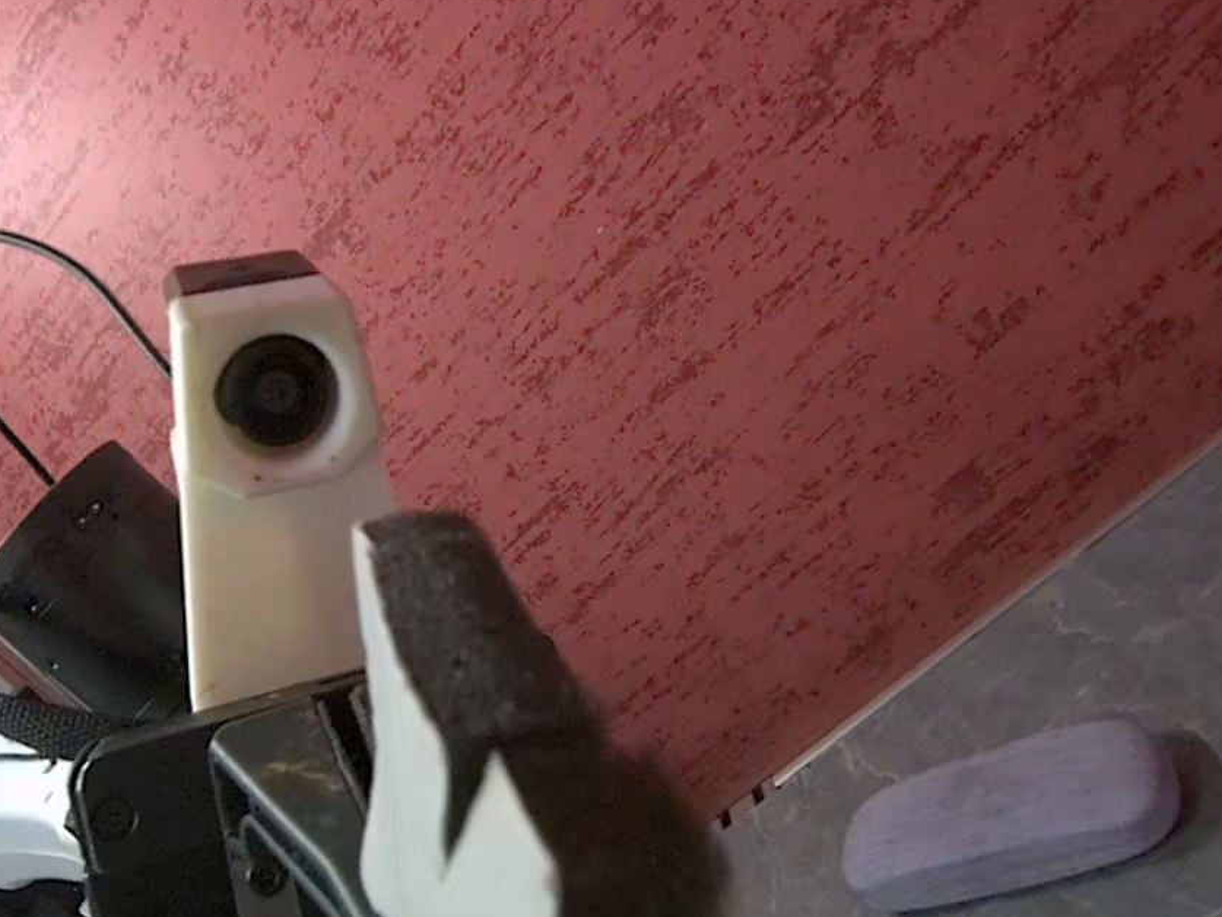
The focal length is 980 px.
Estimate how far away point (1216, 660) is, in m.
0.469
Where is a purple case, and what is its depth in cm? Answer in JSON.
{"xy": [1011, 816], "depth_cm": 45.2}
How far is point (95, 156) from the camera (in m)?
0.631
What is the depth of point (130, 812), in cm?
18.0
